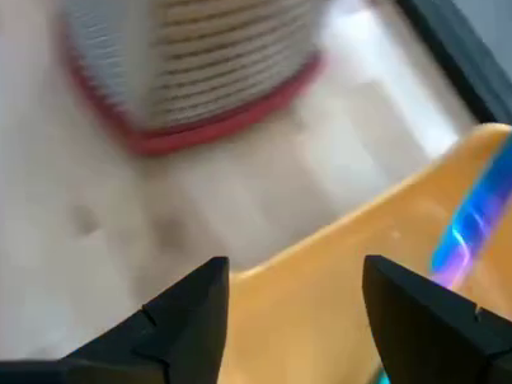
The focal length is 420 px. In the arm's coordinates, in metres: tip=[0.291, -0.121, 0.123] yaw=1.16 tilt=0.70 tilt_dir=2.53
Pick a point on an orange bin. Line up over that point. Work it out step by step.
Orange bin: pixel (327, 286)
Spot straight below the gripper: (248, 316)
Gap right in the picture ≈ 0.048 m
Gap up in the picture ≈ 0.019 m
Picture right, in the arm's axes = (cos(yaw), sin(yaw)) = (cos(1.16), sin(1.16)) = (0.399, 0.917)
Picture up, in the arm's axes = (-sin(yaw), cos(yaw)) = (-0.917, 0.399)
Move = gap right × picture right + gap up × picture up = 0.048 × (0.399, 0.917) + 0.019 × (-0.917, 0.399) = (0.002, 0.052) m
New position = tip + move = (0.291, -0.121) + (0.002, 0.052) = (0.293, -0.069) m
Length of the move = √(0.002² + 0.052²) = 0.052 m
Already lined up (within 0.02 m)? 0.052 ≥ 0.02, so no
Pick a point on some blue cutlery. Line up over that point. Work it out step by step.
Blue cutlery: pixel (485, 204)
Spot straight below the gripper: (248, 316)
Gap right in the picture ≈ 0.112 m
Gap up in the picture ≈ 0.052 m
Picture right, in the arm's axes = (cos(yaw), sin(yaw)) = (cos(1.16), sin(1.16)) = (0.399, 0.917)
Picture up, in the arm's axes = (-sin(yaw), cos(yaw)) = (-0.917, 0.399)
Move = gap right × picture right + gap up × picture up = 0.112 × (0.399, 0.917) + 0.052 × (-0.917, 0.399) = (-0.003, 0.123) m
New position = tip + move = (0.291, -0.121) + (-0.003, 0.123) = (0.288, 0.002) m
Length of the move = √((-0.003)² + 0.123²) = 0.123 m
Already lined up (within 0.02 m)? 0.123 ≥ 0.02, so no
